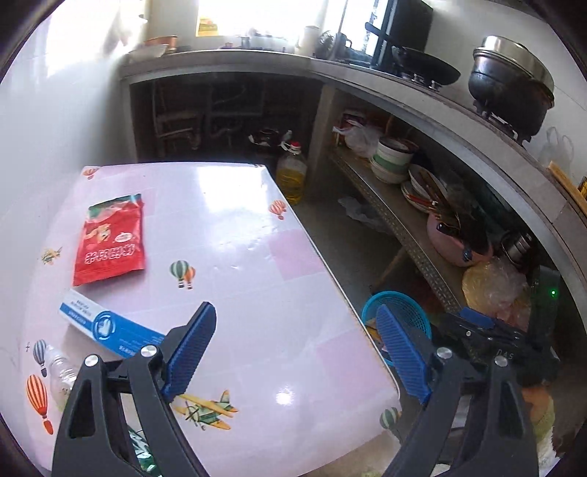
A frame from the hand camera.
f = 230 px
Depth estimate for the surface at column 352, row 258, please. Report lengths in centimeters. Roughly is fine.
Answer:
It's about 101 cm away.
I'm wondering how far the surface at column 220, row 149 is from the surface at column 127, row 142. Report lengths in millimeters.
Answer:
Around 671 mm, point to point.
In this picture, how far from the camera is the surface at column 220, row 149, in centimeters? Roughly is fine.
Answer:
Its depth is about 139 cm.
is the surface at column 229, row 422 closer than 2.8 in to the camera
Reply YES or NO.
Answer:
NO
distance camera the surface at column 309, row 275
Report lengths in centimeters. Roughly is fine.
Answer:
Depth: 33 cm.
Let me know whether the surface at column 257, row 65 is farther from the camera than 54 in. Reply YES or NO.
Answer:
NO
